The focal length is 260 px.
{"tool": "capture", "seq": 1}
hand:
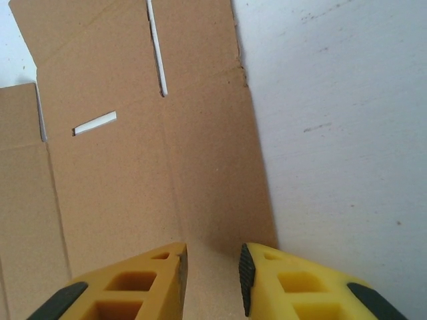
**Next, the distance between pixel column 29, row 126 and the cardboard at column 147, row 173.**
Close to 0.108 meters.

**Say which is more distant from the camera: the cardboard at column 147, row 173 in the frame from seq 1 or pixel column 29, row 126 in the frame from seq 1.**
Pixel column 29, row 126 in the frame from seq 1 is further away.

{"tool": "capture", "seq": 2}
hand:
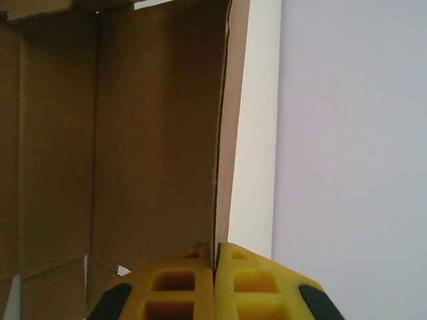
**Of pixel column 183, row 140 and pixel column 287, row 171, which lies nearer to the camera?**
Pixel column 183, row 140.

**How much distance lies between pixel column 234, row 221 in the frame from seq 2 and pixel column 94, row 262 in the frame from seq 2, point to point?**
Estimated: 0.243 meters.

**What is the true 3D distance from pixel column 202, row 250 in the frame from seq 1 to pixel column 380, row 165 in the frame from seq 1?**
Just about 0.070 meters.

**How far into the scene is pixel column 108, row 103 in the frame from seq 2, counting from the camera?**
0.158 meters, roughly.

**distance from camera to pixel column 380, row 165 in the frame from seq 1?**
It's roughly 0.070 meters from the lens.

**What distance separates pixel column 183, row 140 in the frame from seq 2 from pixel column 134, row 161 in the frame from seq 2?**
Best guess: 0.038 meters.

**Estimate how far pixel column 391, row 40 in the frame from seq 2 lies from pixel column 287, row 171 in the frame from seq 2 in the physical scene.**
Estimated: 0.283 meters.

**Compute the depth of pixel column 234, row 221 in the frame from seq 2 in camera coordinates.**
The camera is 0.390 meters from pixel column 234, row 221 in the frame from seq 2.

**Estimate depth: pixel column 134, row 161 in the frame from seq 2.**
Looks like 0.155 meters.

